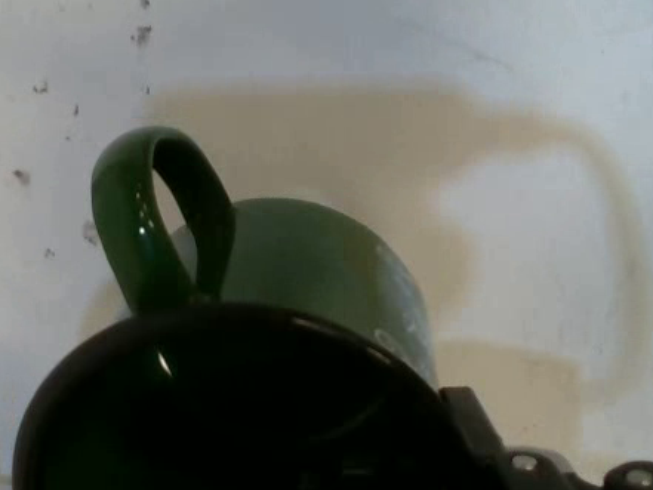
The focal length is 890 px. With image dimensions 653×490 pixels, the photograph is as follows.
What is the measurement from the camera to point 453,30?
0.841 ft

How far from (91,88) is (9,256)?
0.06m

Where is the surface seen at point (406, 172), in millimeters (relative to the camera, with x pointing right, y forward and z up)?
(23, 264, 21)

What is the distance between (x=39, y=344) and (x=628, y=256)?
0.18 m

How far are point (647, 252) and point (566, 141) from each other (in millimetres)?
39

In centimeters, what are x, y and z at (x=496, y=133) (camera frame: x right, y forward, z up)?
(4.8, 25.9, 3.1)

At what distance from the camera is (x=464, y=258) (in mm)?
266

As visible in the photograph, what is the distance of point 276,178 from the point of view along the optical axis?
10.55 inches

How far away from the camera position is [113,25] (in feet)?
0.87

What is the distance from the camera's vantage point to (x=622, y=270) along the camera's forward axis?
0.26 metres

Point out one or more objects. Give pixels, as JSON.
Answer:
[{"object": "green mug", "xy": [288, 372]}]

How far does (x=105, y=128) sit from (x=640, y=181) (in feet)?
0.51

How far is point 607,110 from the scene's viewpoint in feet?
0.84

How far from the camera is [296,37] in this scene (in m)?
0.26

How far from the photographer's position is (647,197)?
25.8cm
